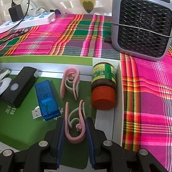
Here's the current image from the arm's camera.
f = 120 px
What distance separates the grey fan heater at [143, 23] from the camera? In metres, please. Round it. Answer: 0.14 metres.
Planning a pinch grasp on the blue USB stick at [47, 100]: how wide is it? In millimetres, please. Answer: 21 millimetres.
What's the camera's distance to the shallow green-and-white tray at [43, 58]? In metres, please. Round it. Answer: 0.17 metres.
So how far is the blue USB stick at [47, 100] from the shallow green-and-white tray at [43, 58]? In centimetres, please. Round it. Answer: 7 centimetres.
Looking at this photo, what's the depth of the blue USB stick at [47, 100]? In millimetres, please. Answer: 140 millimetres.
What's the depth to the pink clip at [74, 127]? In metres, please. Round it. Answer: 0.13 metres.
